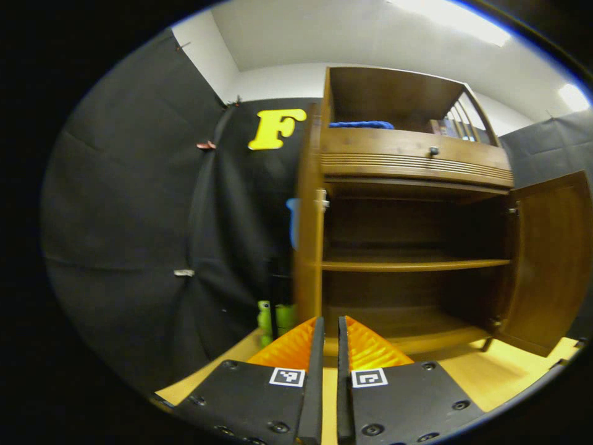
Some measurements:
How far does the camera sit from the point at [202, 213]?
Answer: 90 cm
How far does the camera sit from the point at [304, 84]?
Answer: 109 cm
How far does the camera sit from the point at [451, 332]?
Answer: 40 cm
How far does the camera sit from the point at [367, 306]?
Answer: 72 cm
